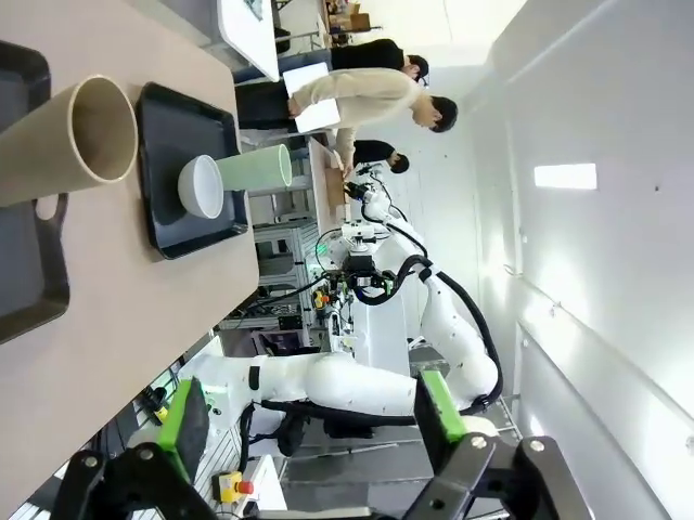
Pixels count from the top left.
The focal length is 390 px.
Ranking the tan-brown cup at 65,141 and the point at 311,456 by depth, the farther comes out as the point at 311,456.
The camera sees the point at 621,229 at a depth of 2.2 metres.
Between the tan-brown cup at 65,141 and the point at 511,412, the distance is 5.2 metres.
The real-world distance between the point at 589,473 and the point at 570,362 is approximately 1.0 metres.
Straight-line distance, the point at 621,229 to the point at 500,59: 3.0 metres.
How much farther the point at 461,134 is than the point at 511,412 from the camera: 1.1 metres.
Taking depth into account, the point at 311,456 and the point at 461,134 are 4.8 metres apart.
